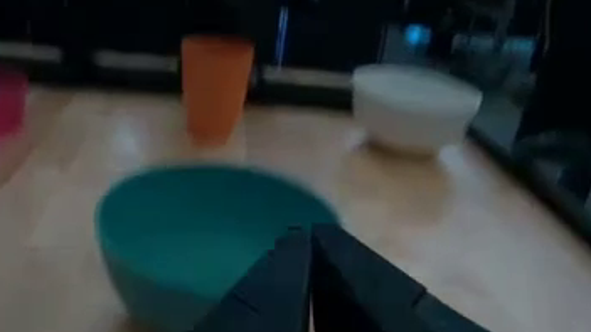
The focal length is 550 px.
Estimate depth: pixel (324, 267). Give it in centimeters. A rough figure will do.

9 cm

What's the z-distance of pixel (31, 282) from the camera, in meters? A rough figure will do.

0.34 m

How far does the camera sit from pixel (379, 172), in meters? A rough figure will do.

0.58 m

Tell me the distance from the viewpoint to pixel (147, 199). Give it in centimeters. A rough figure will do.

34 cm

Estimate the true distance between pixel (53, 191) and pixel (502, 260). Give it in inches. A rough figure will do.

15 in

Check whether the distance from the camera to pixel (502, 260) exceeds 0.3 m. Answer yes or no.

Yes

